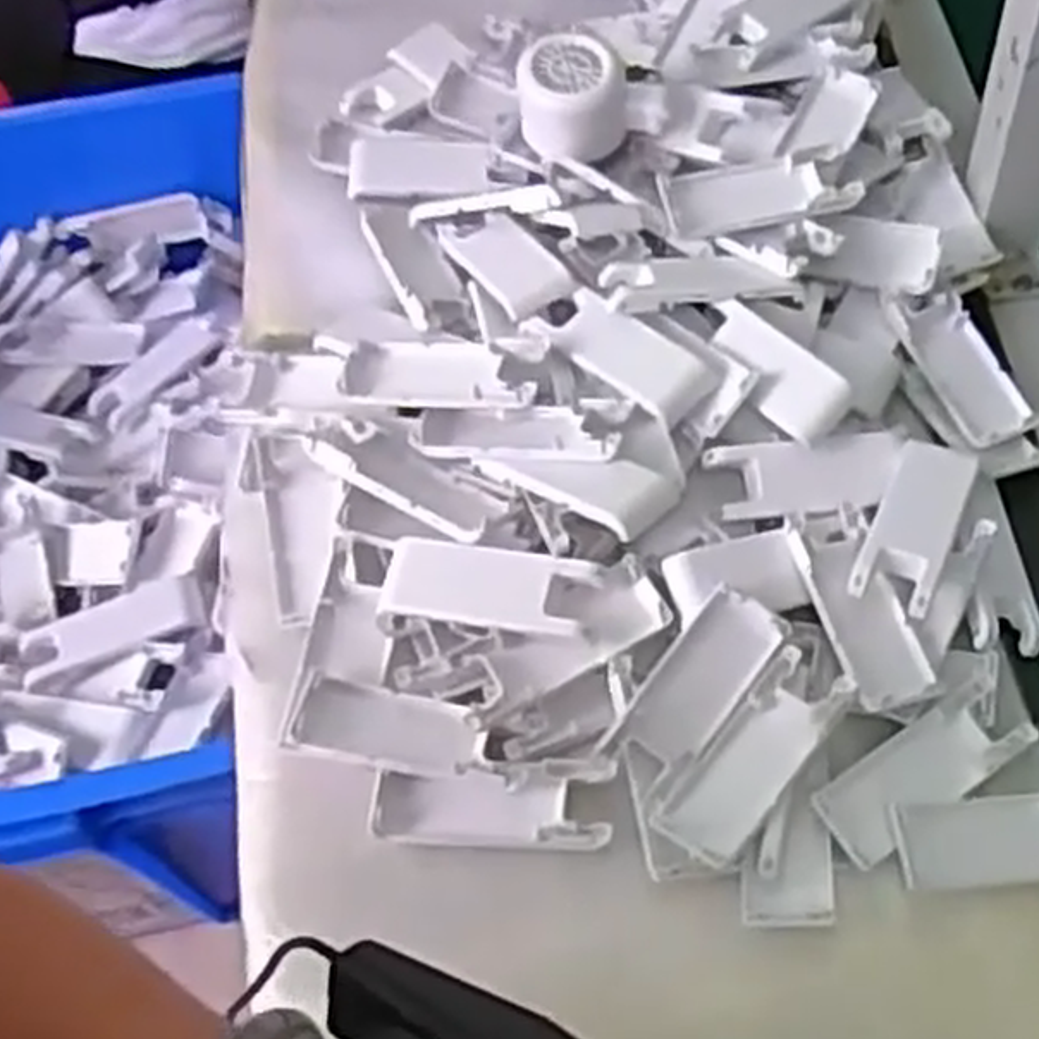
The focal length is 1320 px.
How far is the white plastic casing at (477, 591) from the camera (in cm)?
60.9
